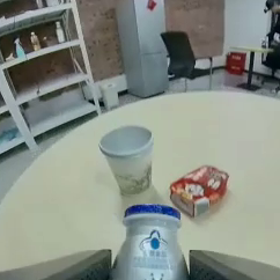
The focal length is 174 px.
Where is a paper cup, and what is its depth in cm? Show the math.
Location: (129, 156)
Edge pixels: (111, 168), (152, 149)
Size in the image = √((152 − 111)² + (168 − 149)²) = 45 px
Real size ≈ 6.6 cm
Distance from the camera = focal length × real size ÷ size in the image = 174 × 6.6 ÷ 45 = 25.5 cm
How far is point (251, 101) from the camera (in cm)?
53.0
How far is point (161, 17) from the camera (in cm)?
213.8
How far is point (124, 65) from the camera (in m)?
2.783
